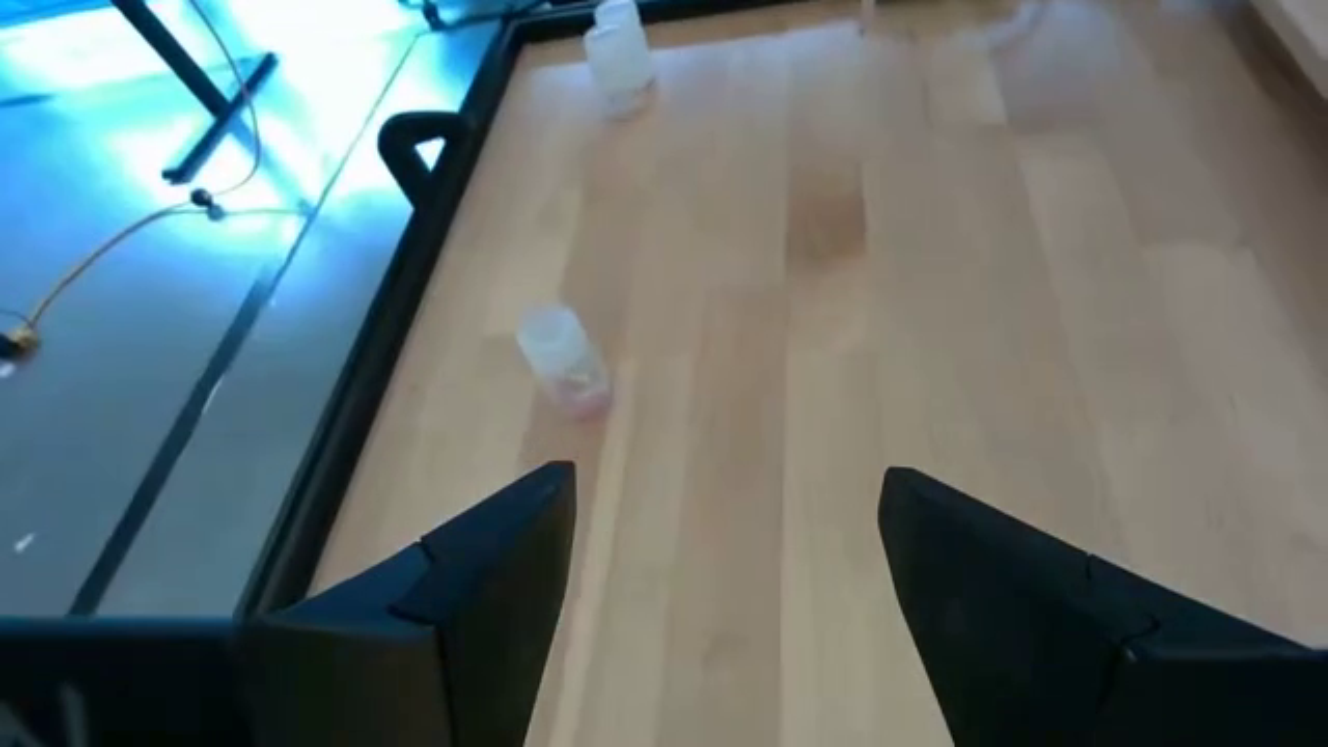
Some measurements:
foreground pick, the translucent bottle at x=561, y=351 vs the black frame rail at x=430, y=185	the translucent bottle
